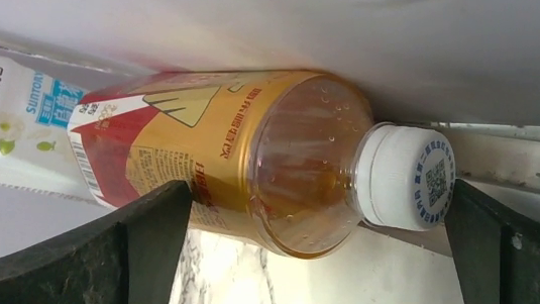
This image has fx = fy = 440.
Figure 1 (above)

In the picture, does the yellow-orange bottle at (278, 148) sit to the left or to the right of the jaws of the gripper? left
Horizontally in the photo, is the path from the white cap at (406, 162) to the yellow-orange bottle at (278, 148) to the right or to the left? left
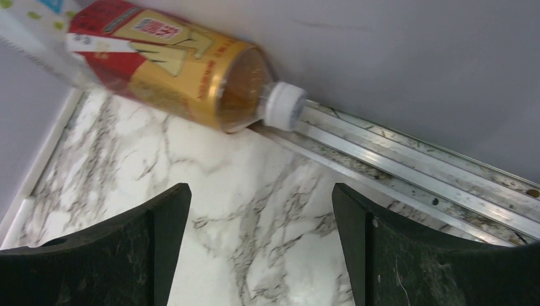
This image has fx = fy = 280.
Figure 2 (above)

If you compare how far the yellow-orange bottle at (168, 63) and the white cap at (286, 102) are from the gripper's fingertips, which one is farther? the yellow-orange bottle
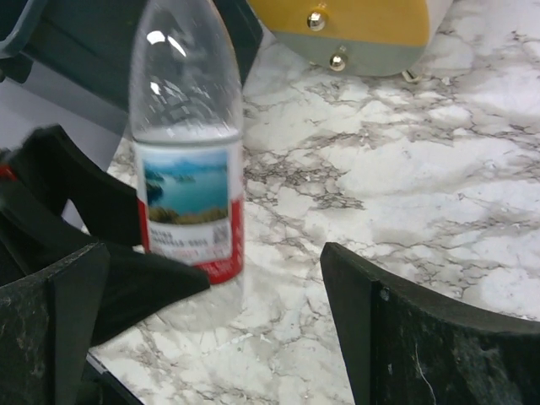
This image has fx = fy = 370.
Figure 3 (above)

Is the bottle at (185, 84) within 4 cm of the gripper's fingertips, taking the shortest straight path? no
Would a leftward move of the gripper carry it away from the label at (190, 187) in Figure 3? no
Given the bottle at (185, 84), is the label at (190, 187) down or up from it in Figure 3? down
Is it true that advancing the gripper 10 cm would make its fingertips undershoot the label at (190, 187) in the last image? no
